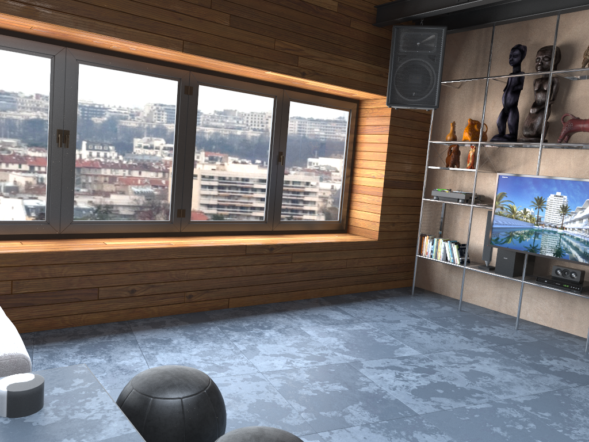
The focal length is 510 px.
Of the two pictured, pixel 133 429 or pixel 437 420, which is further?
pixel 437 420

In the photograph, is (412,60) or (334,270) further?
(334,270)

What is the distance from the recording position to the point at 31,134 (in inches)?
141

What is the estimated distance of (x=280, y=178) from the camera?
491cm

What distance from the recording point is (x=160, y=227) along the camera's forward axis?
4.24m

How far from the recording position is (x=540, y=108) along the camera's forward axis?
430 cm

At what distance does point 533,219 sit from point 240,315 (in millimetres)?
2462

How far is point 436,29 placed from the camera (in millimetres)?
4366

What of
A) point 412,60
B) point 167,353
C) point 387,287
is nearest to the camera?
point 167,353

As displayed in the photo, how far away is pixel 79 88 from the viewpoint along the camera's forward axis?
3.73m

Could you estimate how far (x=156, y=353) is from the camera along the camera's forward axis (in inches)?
124

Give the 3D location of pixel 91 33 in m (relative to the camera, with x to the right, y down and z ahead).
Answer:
(-1.31, -1.21, 3.31)

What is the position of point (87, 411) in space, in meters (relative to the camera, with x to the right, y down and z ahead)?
(-0.63, 0.58, 1.55)

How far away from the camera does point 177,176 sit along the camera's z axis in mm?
4269

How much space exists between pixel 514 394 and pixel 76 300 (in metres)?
2.85

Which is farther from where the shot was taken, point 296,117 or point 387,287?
point 387,287

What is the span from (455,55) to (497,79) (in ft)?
1.92

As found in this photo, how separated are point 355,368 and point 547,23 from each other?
3.48 metres

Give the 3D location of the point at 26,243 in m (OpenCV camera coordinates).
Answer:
(-1.85, 0.16, 3.52)

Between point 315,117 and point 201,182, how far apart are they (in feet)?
4.59

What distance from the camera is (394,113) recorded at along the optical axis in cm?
509

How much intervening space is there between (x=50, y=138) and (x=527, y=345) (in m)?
3.87

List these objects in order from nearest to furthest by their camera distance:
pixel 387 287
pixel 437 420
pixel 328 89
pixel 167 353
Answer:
pixel 437 420 → pixel 167 353 → pixel 328 89 → pixel 387 287
